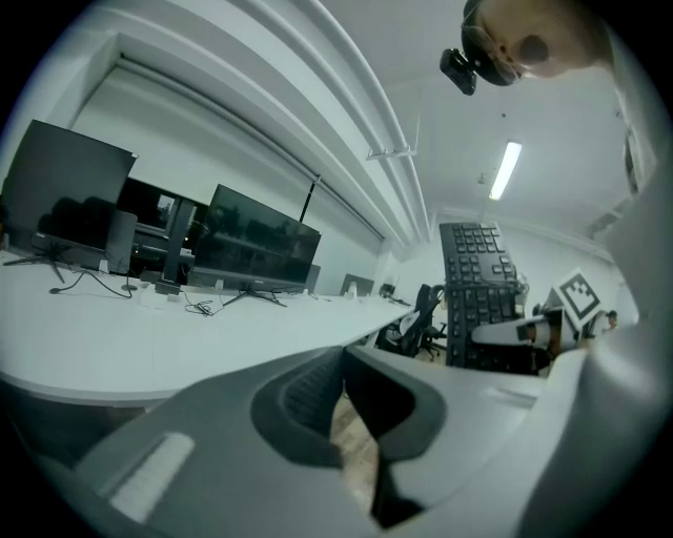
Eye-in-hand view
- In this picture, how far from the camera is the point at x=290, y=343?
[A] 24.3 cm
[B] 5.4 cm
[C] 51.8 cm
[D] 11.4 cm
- C
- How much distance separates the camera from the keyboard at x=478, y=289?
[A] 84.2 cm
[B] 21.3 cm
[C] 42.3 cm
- B
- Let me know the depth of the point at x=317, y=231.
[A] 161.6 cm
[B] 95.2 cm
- B
